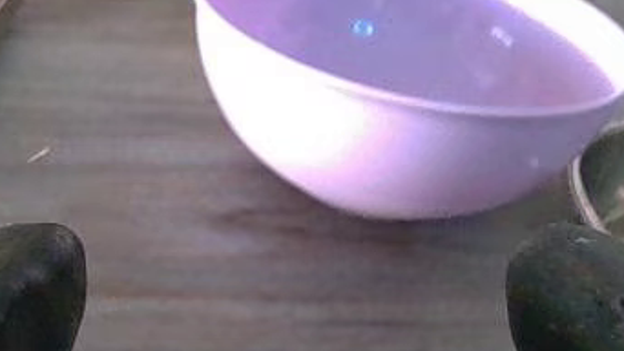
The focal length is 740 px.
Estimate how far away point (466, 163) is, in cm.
19.3
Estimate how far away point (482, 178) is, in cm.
20.0
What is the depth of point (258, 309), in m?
0.205
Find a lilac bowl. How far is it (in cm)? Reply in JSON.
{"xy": [411, 66], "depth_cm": 28.2}
